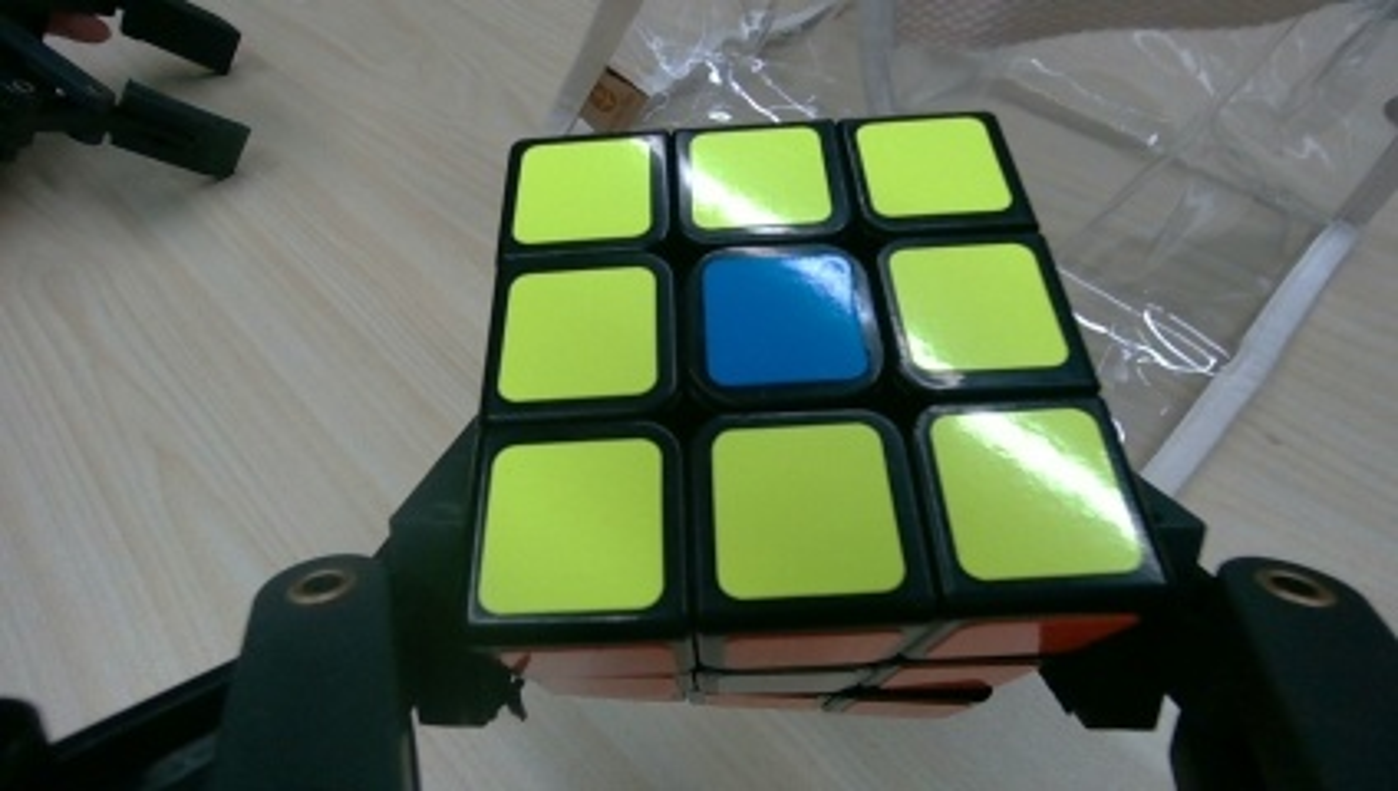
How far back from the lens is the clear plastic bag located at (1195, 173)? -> That's 28.7 centimetres.
